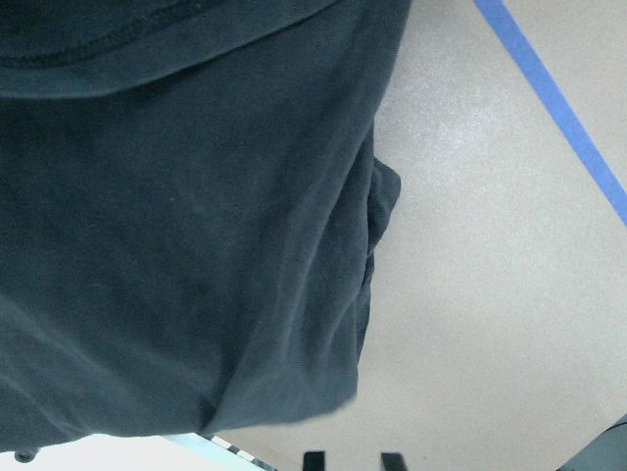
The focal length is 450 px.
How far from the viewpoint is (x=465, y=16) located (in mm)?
212

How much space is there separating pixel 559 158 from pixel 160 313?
23.0 centimetres

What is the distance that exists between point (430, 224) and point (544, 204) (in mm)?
68

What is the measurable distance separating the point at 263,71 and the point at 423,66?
0.08 m

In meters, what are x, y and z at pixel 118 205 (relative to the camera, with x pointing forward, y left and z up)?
(0.198, 0.086, 0.012)

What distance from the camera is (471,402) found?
1.122ft

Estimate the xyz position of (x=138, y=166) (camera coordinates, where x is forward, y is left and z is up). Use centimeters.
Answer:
(19.2, 7.5, 2.9)

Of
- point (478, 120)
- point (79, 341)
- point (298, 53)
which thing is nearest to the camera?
point (298, 53)

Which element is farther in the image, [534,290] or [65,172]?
[534,290]

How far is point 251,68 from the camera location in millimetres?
184

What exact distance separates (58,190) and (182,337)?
0.287ft

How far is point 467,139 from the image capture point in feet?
0.79

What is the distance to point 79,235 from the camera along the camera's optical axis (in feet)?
0.66

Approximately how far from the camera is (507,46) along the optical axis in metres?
0.22

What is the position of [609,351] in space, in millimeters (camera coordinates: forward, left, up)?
(345, -226, -90)

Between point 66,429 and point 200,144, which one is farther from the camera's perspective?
point 66,429

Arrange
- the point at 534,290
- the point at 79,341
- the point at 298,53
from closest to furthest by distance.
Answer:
the point at 298,53, the point at 79,341, the point at 534,290

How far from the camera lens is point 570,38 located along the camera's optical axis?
0.22 meters

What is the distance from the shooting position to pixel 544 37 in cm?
21.8

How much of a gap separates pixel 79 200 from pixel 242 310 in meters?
0.09

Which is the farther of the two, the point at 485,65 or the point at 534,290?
the point at 534,290

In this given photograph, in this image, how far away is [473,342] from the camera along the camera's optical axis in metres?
0.32

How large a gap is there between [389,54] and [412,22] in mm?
29
